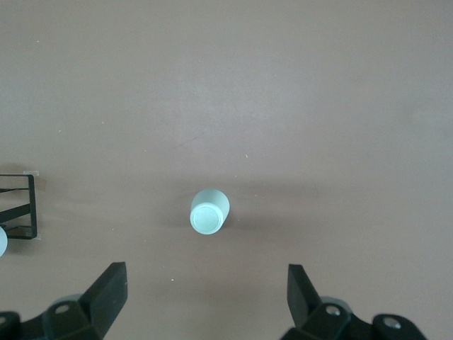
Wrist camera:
### Fingertips to the light blue cup located at <209, 209>: how far? Answer in a sentence.
From the end effector fingertips to the light blue cup located at <209, 209> it is 0.289 m.

